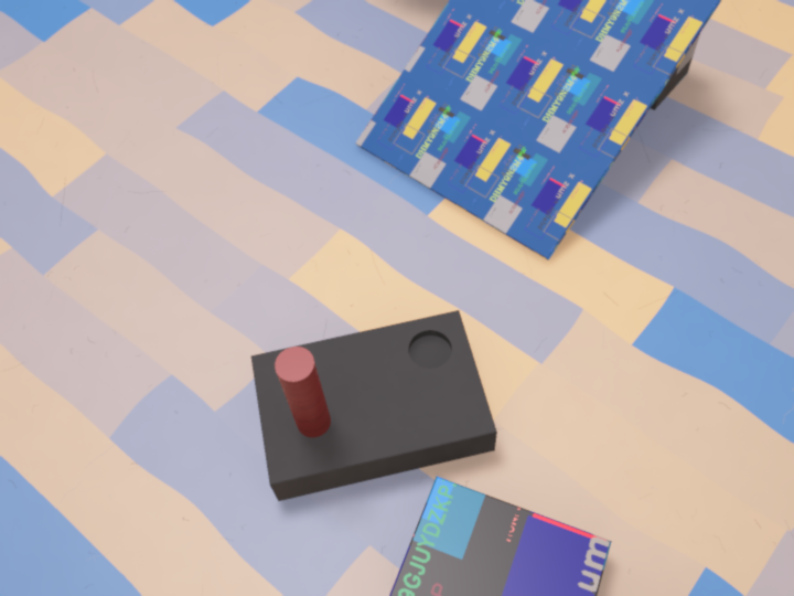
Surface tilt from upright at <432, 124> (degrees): 64
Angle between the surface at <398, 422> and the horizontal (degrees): 0
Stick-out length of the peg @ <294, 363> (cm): 5.7
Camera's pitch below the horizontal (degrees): 58
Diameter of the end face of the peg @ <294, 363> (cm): 1.6
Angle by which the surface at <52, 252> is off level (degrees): 0
